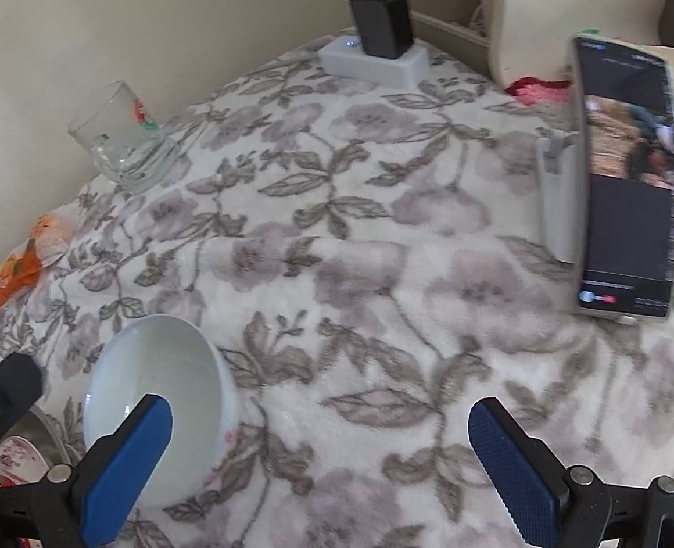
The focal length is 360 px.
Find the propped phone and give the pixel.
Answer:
(624, 186)

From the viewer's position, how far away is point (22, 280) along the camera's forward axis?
0.335 metres

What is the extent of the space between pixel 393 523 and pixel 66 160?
60.7 centimetres

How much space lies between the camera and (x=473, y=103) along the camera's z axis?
0.282 meters

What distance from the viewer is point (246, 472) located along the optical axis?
18.7cm

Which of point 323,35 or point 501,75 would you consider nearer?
point 501,75

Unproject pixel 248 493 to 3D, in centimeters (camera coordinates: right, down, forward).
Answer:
(-5.2, 13.1, 18.0)

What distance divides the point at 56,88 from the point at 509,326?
587mm

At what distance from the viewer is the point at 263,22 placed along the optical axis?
1.342 ft

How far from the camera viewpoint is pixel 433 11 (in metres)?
0.423

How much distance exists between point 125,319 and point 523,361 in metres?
0.306

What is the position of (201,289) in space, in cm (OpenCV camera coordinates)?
(-10.4, 1.1, 26.1)

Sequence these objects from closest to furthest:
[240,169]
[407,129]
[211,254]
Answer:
[211,254] < [407,129] < [240,169]

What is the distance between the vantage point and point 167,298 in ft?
0.878

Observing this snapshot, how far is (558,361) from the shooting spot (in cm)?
16.9

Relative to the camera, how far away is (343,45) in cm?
33.7

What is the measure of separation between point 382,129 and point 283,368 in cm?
21.3

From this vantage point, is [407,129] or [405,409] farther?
[407,129]

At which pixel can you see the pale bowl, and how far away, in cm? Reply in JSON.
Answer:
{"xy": [192, 411], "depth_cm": 19.2}
